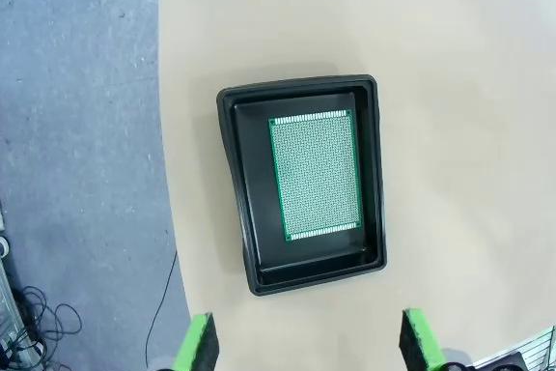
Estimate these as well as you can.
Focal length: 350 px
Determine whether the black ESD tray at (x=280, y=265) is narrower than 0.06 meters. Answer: no
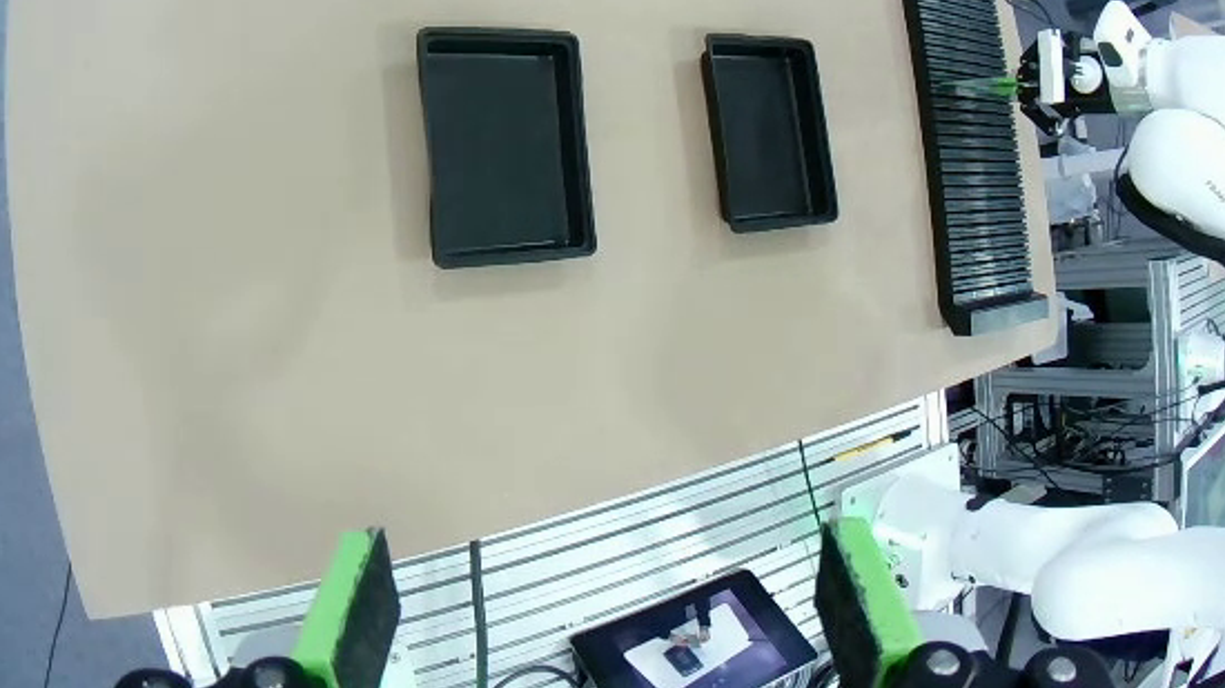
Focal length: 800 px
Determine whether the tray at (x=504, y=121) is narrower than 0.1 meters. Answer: no
